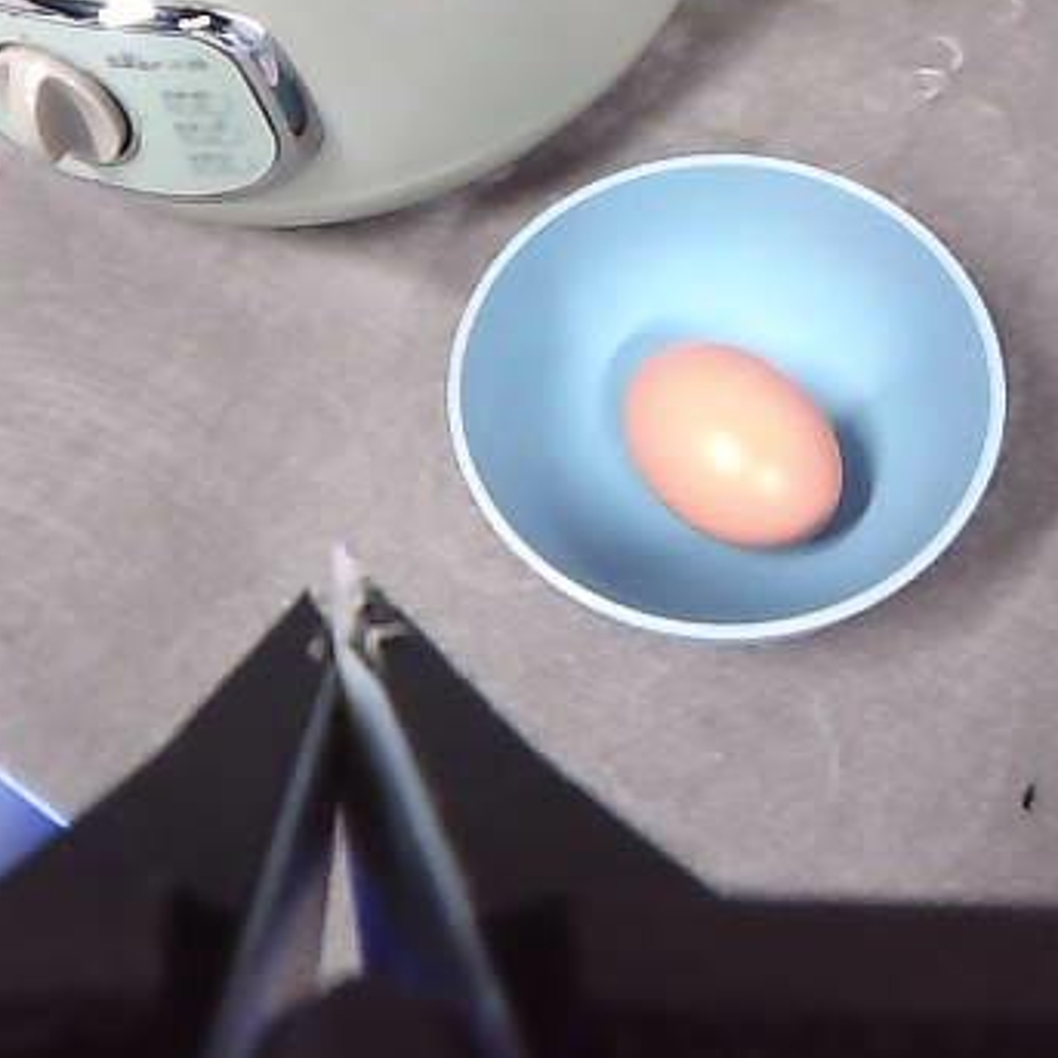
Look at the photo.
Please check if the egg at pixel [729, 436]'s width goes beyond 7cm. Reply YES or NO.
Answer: NO
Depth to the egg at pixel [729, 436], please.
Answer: About 33cm
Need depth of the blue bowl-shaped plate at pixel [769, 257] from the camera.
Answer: About 35cm
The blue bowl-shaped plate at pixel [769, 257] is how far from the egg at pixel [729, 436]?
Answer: About 5cm
